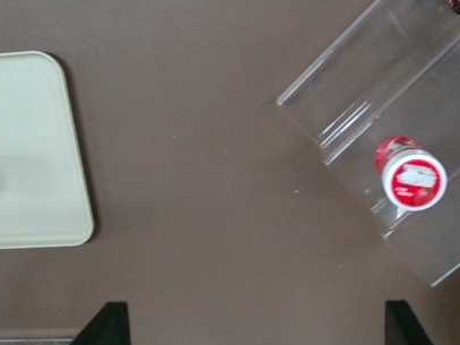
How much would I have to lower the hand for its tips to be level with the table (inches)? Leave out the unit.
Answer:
16.2
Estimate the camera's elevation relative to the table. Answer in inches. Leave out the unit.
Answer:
21.5
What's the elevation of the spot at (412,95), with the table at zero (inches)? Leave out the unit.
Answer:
1.2
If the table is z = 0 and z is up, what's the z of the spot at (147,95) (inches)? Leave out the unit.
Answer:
0.0
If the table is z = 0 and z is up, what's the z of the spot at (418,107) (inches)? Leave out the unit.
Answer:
1.1
